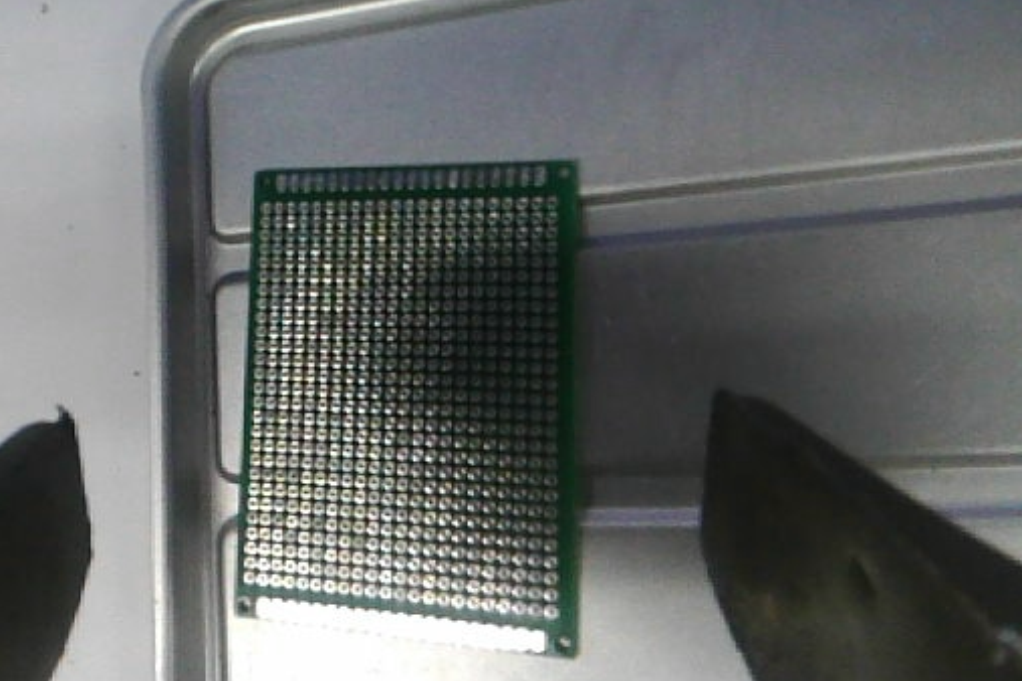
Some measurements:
Operator: If this photo were cropped to just its left half, would most of the silver tray at pixel (x=773, y=63) survive the crop?
Robot: no
Operator: Drag the silver tray at pixel (x=773, y=63) horizontally toward the nearest side edge of the frame. Which of its sides is at the front, right or left?
Robot: right
